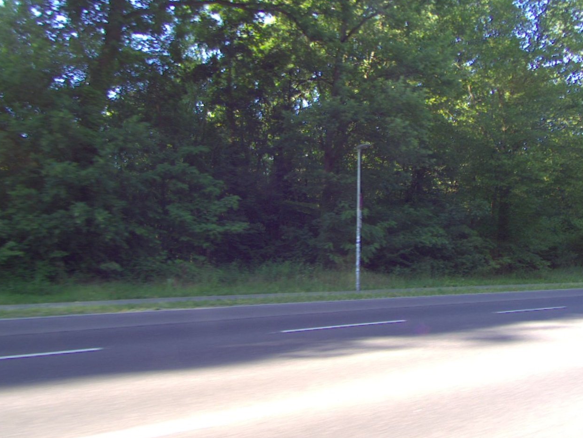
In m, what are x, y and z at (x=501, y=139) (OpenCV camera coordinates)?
(9.93, -3.57, 23.49)

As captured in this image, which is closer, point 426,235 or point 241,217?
point 241,217

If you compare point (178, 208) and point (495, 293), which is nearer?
point (495, 293)

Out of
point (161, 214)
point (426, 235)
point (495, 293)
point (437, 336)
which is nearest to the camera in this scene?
point (437, 336)

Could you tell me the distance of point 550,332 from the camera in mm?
8269

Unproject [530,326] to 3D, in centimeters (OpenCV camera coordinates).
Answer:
(428, 188, 874)

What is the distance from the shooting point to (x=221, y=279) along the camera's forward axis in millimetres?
16585

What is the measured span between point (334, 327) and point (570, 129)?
70.6ft

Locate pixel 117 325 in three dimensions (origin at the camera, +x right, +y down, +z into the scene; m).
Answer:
(-2.87, 1.68, 7.36)

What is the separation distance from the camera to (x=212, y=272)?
16162 millimetres

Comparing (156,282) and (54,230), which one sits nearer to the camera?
(54,230)

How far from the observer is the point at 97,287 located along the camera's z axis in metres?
13.5

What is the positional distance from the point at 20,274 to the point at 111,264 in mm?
2663

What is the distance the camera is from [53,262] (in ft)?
45.9

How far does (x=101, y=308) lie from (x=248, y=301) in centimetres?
330

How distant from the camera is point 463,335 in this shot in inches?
305

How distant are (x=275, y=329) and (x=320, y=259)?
12913 millimetres

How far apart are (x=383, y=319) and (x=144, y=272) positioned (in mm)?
9815

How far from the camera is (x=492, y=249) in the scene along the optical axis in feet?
103

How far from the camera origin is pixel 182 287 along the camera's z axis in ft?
46.7

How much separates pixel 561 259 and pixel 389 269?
17609 mm

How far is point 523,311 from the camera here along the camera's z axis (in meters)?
10.8

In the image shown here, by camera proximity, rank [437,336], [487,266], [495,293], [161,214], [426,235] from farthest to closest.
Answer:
[487,266], [426,235], [161,214], [495,293], [437,336]
